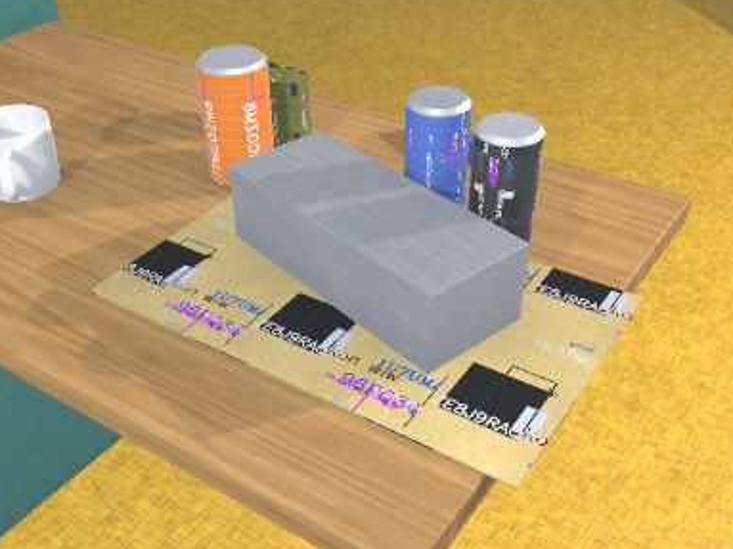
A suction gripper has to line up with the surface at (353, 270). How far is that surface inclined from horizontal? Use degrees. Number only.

90

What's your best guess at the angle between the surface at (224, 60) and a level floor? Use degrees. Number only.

1

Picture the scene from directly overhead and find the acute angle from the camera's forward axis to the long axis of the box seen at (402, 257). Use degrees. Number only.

40

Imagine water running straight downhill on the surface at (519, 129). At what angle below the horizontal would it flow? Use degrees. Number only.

1

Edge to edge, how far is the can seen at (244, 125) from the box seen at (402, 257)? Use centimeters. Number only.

5.9

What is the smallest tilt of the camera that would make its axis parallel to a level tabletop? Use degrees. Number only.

35

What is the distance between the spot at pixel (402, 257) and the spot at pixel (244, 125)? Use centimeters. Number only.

26.7

